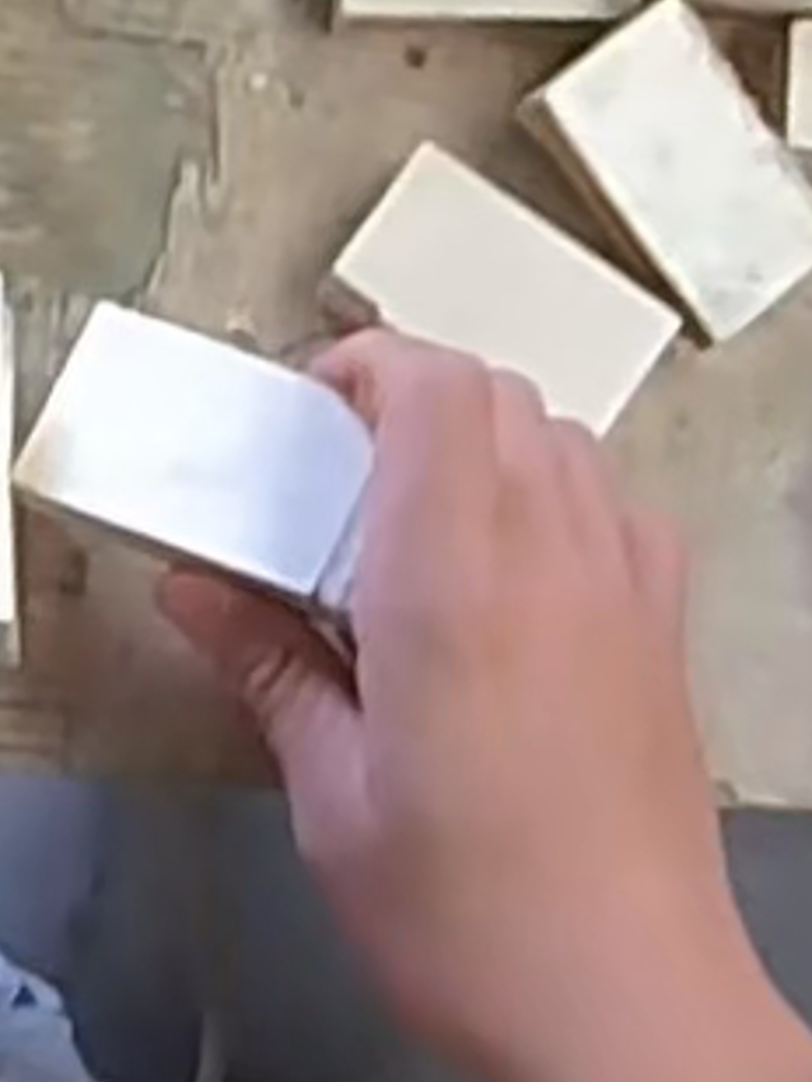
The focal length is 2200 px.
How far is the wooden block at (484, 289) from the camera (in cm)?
50.4
